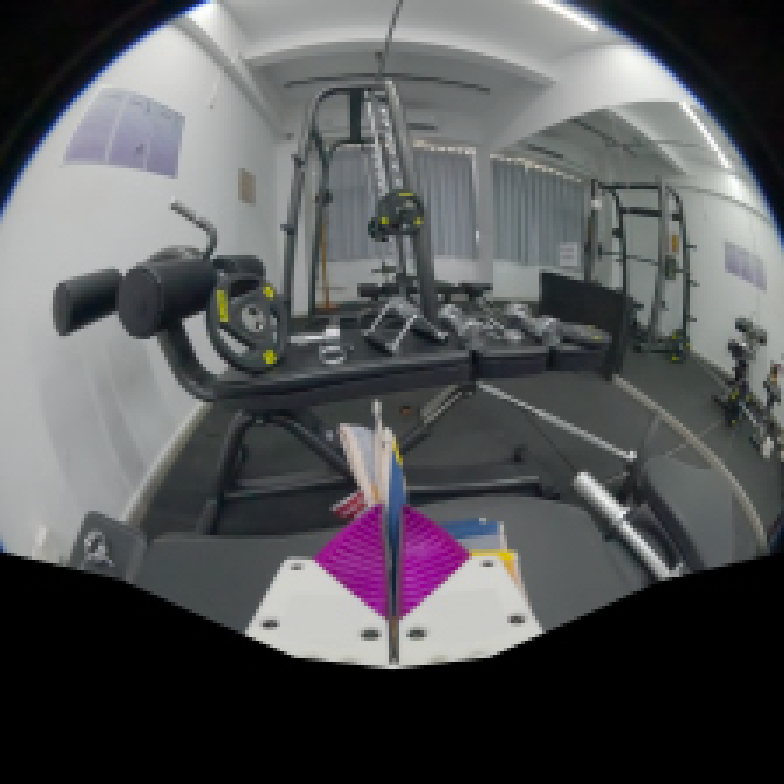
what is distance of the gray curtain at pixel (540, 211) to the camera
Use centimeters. 416.4 centimetres
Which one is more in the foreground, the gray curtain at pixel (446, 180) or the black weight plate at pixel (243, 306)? the black weight plate
